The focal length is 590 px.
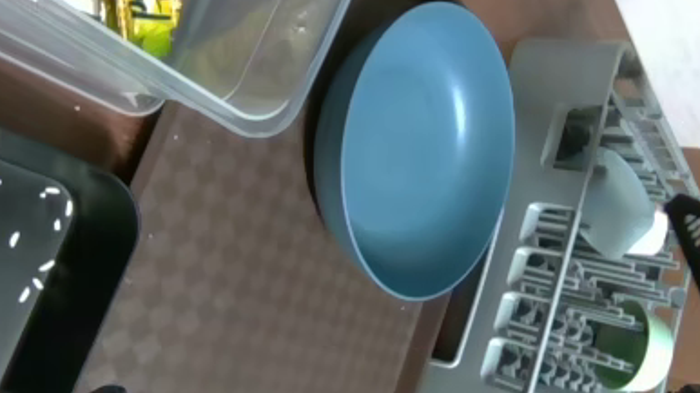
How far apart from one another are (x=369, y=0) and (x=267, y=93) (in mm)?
195

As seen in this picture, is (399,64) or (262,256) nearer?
(262,256)

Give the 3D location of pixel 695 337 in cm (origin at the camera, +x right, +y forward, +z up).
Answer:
(55.9, 90.2, -22.9)

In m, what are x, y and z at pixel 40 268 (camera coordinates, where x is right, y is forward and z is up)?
(-0.135, 0.269, -0.032)

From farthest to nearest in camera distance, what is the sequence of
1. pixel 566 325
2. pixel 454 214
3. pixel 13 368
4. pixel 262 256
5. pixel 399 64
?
pixel 566 325 → pixel 454 214 → pixel 399 64 → pixel 262 256 → pixel 13 368

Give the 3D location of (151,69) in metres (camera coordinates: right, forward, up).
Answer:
(-0.060, 0.186, 0.039)

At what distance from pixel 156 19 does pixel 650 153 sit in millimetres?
580

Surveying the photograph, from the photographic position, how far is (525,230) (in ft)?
1.604

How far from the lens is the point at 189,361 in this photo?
1.088 ft

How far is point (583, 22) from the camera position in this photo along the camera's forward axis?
2.172ft

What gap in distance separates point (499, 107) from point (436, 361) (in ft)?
0.712

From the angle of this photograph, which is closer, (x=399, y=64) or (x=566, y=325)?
(x=399, y=64)

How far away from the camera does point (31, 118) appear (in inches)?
10.19

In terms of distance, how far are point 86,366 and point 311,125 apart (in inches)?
7.41

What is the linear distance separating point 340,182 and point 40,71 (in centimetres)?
15.7

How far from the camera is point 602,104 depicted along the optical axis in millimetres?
485

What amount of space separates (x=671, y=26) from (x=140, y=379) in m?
0.749

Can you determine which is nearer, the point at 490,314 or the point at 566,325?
the point at 490,314

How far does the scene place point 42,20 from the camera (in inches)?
6.66

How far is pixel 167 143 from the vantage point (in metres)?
0.305

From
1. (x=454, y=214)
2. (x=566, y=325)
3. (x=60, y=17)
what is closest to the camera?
(x=60, y=17)

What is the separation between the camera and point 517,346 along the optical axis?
0.464 meters

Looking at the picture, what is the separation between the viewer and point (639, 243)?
591mm
